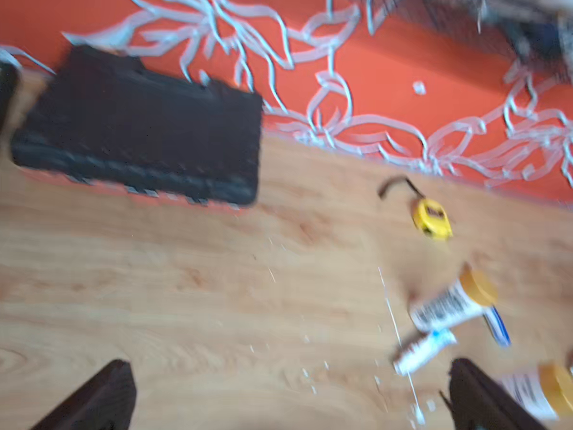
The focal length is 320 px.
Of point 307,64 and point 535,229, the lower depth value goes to point 307,64.
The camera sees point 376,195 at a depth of 53.5 cm.
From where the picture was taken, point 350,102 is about 51.3 cm away.
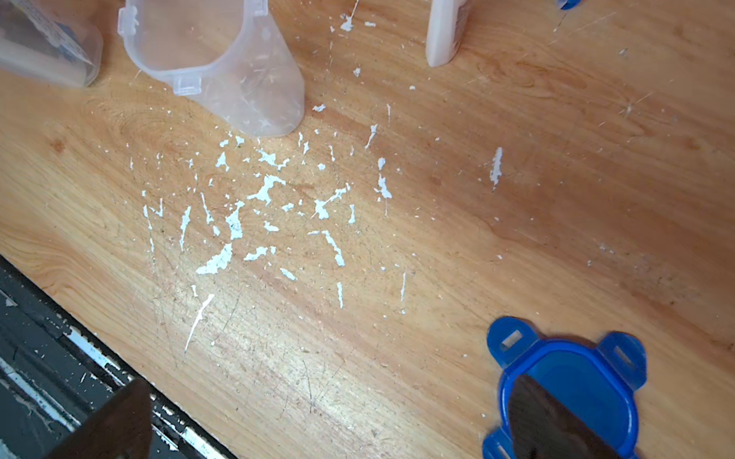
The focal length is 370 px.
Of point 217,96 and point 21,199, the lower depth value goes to point 217,96.
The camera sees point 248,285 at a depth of 31.3 cm.
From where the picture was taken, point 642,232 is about 28.9 cm away.
